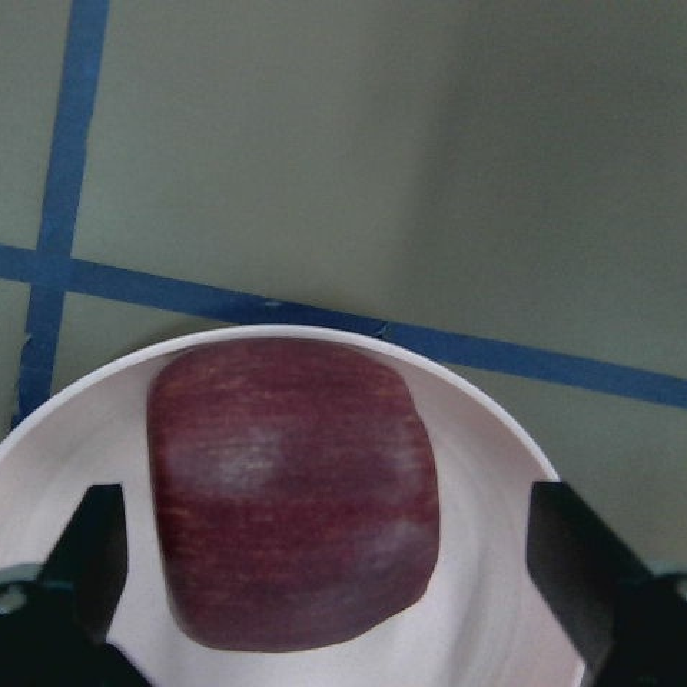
From the image, the width of the apple near (295, 473) is estimated at six centimetres.
The apple near (295, 473) has a depth from the camera of thirteen centimetres.
